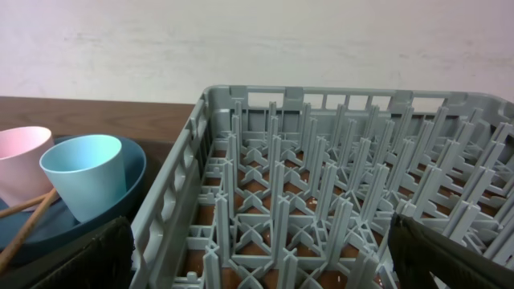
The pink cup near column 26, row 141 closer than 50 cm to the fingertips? Yep.
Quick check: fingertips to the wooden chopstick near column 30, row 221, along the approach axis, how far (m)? 0.114 m.
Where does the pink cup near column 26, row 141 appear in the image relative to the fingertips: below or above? Above.
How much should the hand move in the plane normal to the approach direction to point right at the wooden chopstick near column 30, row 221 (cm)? Left 20.8 cm, down 9.4 cm.
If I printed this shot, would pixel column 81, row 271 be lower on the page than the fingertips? Yep.
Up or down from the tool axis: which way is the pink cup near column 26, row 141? Down.
